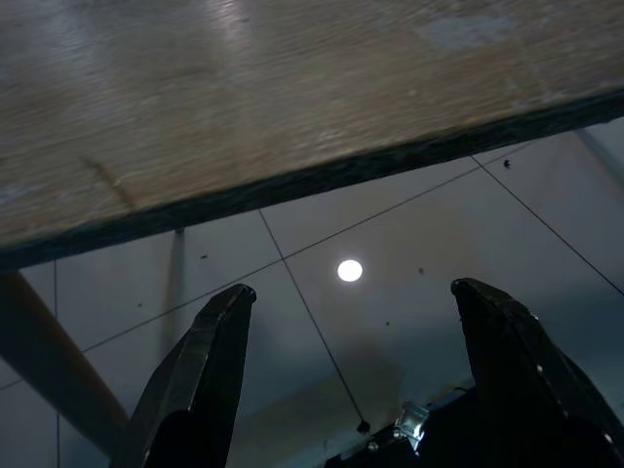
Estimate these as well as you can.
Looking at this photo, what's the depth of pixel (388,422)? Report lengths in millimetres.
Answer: 740
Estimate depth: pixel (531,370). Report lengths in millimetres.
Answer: 74
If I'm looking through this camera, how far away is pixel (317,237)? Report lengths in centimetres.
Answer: 92.2
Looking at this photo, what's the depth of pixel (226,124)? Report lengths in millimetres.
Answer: 137
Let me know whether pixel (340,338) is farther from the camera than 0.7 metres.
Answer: yes
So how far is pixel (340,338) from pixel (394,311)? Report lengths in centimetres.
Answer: 12.7
